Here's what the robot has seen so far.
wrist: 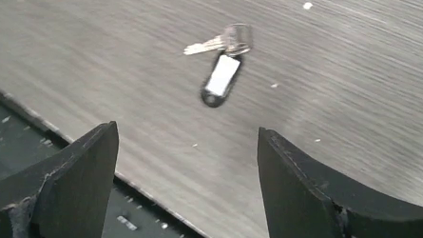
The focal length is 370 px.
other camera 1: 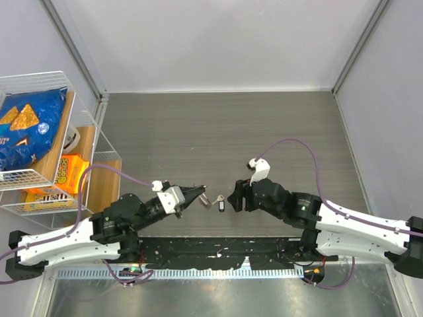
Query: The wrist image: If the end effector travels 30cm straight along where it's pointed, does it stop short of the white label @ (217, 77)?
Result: no
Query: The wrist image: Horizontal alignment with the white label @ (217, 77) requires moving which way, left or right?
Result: right
